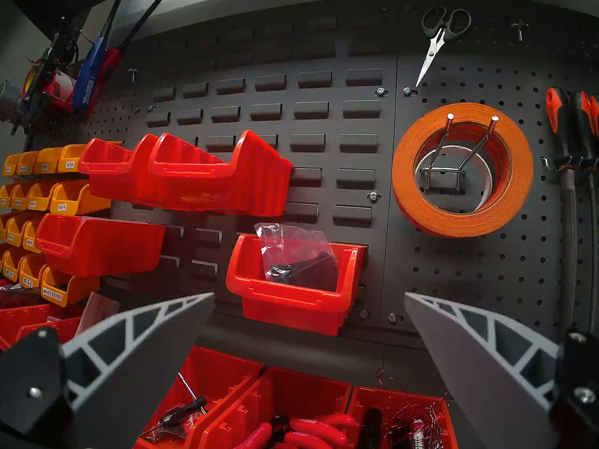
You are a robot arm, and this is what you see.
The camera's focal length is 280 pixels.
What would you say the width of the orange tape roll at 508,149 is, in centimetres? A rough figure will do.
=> Approx. 12 centimetres.
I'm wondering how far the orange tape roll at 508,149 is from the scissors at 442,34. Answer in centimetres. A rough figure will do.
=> Approx. 20 centimetres.
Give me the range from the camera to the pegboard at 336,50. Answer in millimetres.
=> Approx. 409 millimetres.
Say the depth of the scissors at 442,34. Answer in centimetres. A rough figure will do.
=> Approx. 32 centimetres.
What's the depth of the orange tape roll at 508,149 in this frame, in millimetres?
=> Approx. 213 millimetres.
